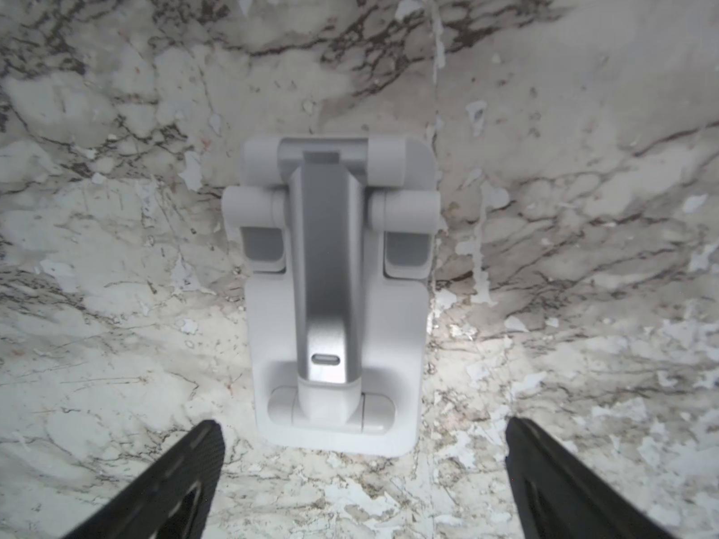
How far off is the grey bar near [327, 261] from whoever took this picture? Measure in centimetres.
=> 8.8 cm
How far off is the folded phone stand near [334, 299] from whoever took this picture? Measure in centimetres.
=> 9.1 cm
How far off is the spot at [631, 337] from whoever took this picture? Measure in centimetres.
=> 11.7 cm
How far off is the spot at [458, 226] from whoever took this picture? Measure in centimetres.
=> 10.8 cm
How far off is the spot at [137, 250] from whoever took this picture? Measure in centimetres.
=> 12.4 cm
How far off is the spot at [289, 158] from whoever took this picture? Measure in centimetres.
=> 8.2 cm
